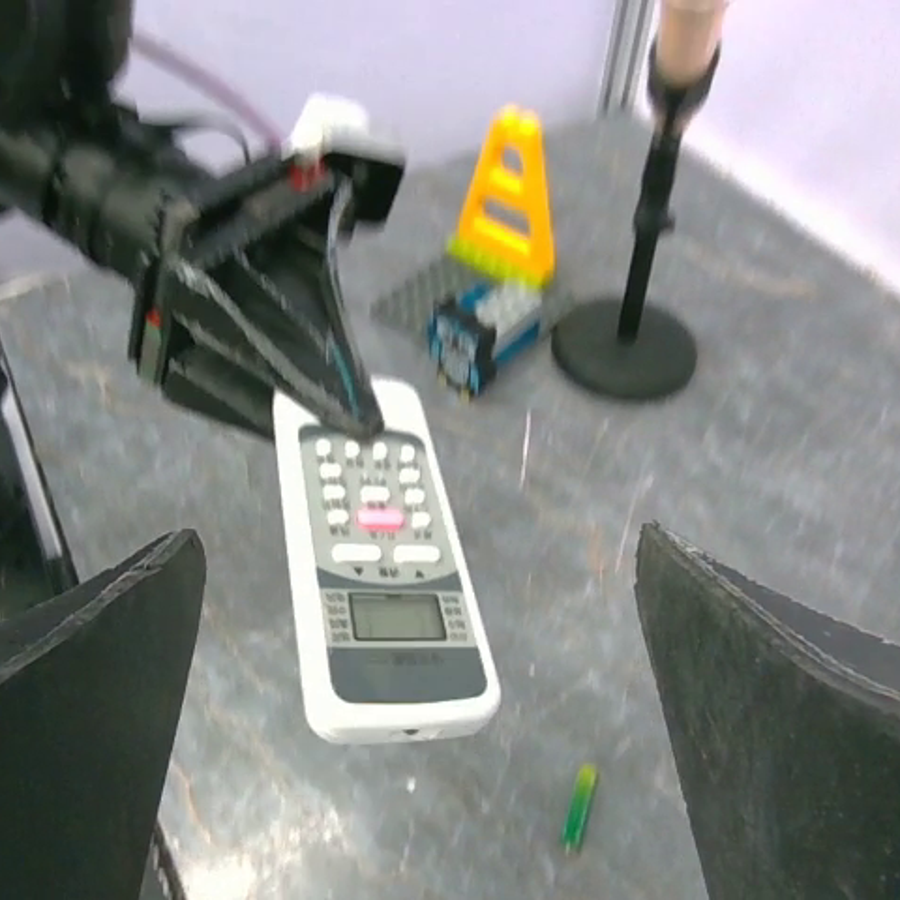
1. Please estimate the fingertips' distance from the green battery located at x=576, y=825.
33 centimeters
2. Do you know how far the fingertips are from the longer white remote located at x=392, y=651?
8 centimeters
